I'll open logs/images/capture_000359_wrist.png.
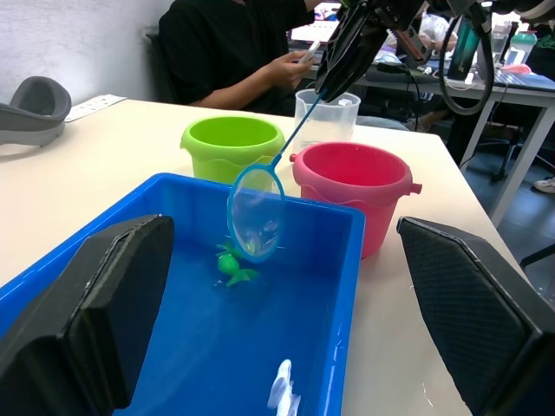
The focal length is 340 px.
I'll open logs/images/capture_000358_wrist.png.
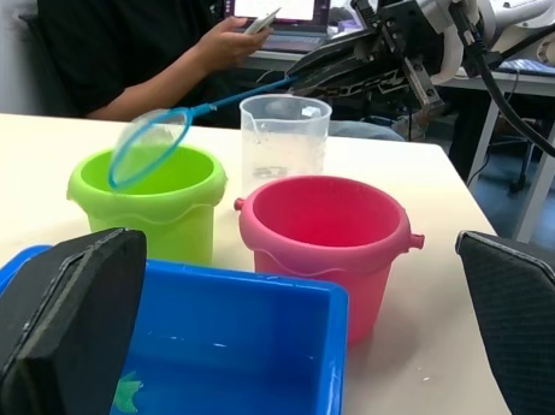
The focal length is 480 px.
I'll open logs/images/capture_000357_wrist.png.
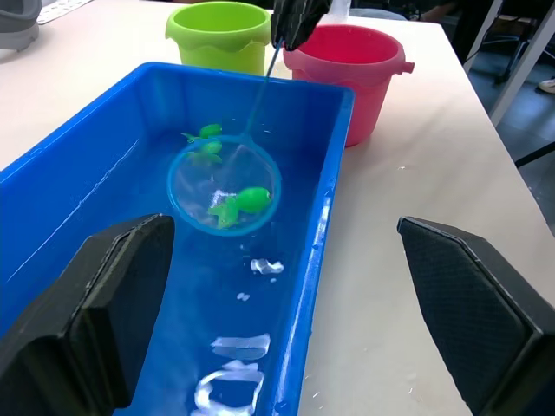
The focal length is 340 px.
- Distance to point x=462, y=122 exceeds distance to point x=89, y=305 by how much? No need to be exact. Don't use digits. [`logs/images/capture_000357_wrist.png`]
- thirty-three centimetres
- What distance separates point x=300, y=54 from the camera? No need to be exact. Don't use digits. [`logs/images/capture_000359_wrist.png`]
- ninety-one centimetres
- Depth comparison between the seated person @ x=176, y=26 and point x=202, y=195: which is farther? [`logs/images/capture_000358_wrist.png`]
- the seated person @ x=176, y=26
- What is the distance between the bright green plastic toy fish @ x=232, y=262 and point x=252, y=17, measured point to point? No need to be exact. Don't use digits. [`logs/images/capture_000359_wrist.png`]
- ninety-two centimetres
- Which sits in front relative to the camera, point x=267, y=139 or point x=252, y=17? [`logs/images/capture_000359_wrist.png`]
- point x=267, y=139
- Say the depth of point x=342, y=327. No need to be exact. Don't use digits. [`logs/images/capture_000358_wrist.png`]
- twenty-three centimetres
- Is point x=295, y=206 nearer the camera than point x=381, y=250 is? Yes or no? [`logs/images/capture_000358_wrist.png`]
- no
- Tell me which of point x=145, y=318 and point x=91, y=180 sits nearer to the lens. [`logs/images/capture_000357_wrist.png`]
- point x=145, y=318
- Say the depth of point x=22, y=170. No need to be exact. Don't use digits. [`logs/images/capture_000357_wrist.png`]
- nineteen centimetres
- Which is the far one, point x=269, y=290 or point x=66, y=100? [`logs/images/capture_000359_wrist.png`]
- point x=66, y=100
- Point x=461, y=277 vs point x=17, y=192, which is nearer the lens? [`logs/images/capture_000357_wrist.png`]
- point x=461, y=277
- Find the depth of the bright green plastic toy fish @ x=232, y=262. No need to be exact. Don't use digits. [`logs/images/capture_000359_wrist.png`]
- twenty-eight centimetres
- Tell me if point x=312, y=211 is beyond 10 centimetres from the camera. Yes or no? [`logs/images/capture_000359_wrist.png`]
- yes
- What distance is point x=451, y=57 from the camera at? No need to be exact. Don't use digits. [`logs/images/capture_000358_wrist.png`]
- thirty centimetres
